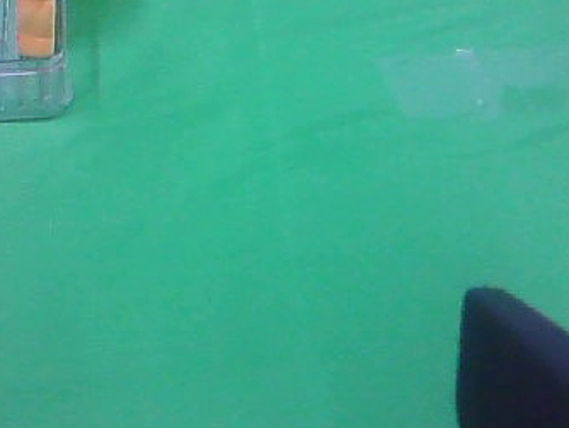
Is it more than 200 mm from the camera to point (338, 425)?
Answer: Yes.
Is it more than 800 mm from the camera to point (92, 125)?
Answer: No.
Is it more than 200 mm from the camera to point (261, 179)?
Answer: Yes.
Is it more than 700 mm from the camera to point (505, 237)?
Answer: No.
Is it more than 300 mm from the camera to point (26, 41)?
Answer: Yes.
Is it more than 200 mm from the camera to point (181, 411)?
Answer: Yes.
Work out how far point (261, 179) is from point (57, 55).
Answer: ~127 mm.
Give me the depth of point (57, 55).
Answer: ~436 mm.
